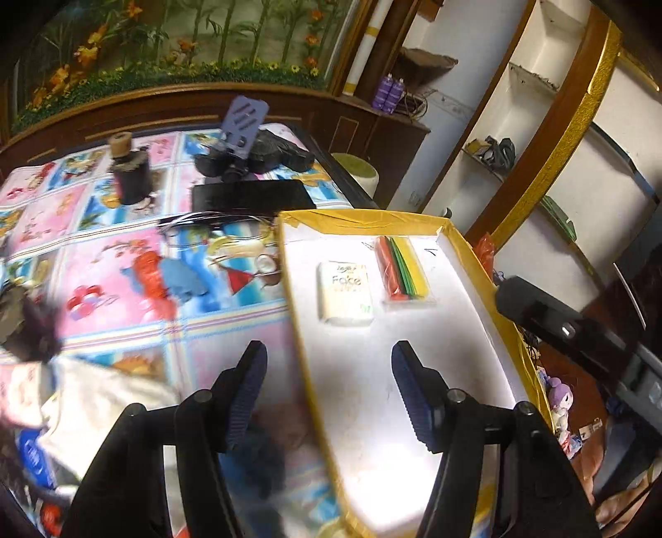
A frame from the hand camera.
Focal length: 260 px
Q: 11 inches: is point (x=179, y=310) farther than that from the camera? (Y/N)
A: N
Q: Which is at less depth: point (x=382, y=409) or point (x=259, y=164)?
A: point (x=382, y=409)
Q: What is the direct line distance between point (x=382, y=409) and point (x=259, y=164), in inches? Round it.
A: 14
Q: Depth of point (x=191, y=156) from the viewer, in inches? Round it.
A: 14
